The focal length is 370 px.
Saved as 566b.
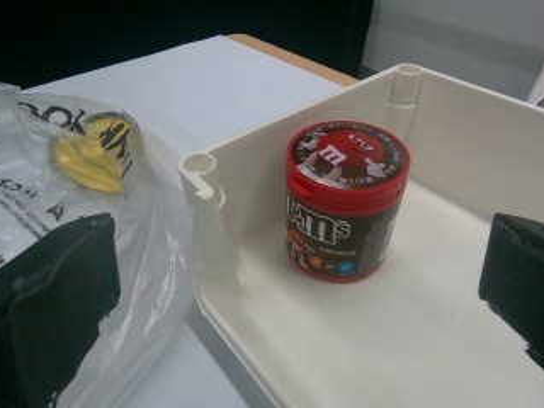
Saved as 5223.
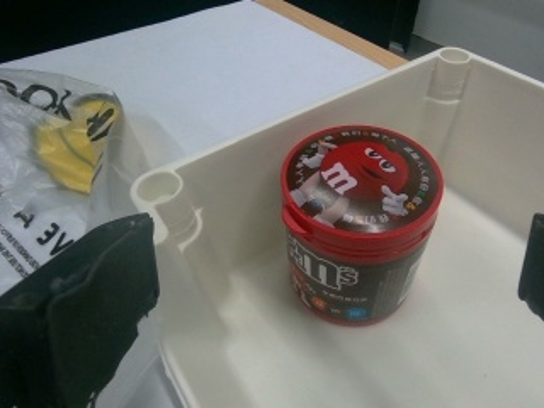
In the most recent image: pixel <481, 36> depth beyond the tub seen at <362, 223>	122.6 cm
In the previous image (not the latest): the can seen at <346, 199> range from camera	17.6 cm
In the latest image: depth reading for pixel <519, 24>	123.0 cm
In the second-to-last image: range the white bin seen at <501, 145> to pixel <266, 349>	19.2 cm
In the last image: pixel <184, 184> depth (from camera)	14.2 cm
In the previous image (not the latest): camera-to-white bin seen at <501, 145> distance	23.5 cm
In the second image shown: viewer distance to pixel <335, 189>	13.7 cm
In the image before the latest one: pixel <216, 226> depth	17.4 cm
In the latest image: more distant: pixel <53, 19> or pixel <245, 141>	pixel <53, 19>
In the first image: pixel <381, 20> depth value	157.7 cm
